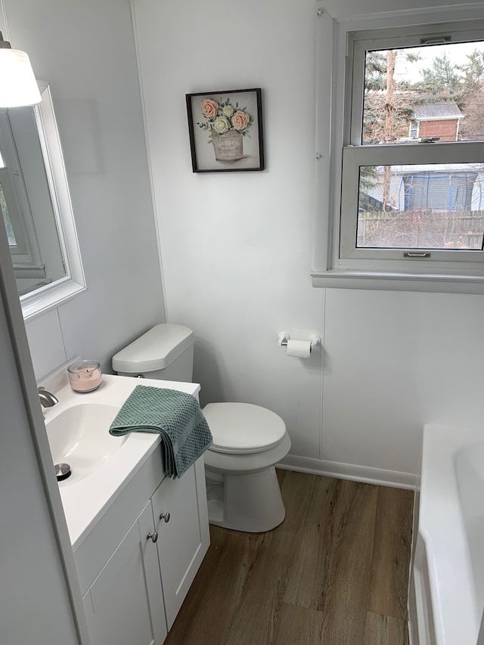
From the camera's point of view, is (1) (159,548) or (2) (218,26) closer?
(1) (159,548)

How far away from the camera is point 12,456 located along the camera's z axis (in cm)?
77

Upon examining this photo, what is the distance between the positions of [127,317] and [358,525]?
1424mm

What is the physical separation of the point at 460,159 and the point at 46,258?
1.63m

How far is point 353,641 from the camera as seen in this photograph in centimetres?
175

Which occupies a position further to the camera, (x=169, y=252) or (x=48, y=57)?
(x=169, y=252)

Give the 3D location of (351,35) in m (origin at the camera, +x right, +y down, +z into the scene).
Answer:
(0.43, -1.12, 1.90)

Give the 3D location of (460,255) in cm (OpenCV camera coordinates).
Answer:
(92, -28, 204)

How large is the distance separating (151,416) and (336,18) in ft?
5.30

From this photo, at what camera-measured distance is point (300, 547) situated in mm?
2137

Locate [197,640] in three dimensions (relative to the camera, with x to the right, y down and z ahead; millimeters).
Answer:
(-160, 1153, 1764)

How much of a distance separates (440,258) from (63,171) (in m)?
1.55

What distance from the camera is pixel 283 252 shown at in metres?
2.25

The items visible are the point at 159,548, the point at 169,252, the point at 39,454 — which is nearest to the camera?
the point at 39,454

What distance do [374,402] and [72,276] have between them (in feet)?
4.90

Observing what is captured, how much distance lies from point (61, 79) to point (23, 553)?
157cm

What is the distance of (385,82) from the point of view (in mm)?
1937

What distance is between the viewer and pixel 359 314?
2.23m

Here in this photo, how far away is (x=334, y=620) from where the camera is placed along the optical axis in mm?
1822

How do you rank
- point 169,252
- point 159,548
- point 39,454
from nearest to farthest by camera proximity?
point 39,454, point 159,548, point 169,252

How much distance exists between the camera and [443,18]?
1.78 meters

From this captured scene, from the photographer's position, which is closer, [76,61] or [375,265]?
[76,61]

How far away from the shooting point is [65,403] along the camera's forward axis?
1702 mm
